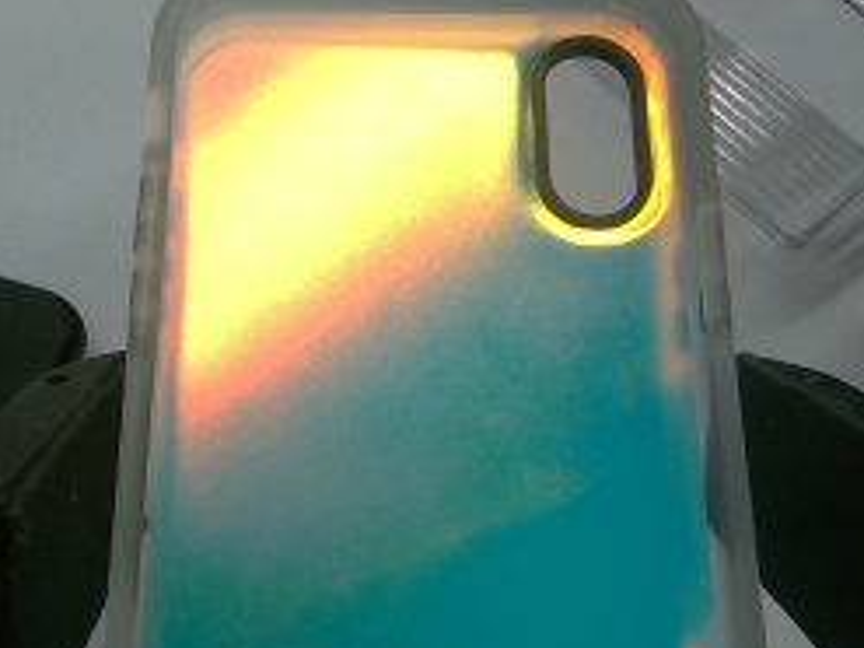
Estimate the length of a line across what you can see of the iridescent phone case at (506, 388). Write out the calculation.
Real span ~ 6.6 cm
Endpoints: (127, 388), (736, 388)
Span in the image = 736 - 127 = 609 px
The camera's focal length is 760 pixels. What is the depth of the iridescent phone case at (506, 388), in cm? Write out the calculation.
Distance = focal length * real span / span in the image = 760 * 6.6 / 609 = 8.2 cm
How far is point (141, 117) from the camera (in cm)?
23.5
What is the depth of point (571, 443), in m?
0.079
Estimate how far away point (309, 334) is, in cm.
8.5
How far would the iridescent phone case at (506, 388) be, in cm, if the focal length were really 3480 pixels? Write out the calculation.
Distance = focal length * real span / span in the image = 3480 * 6.6 / 609 = 37.7 cm
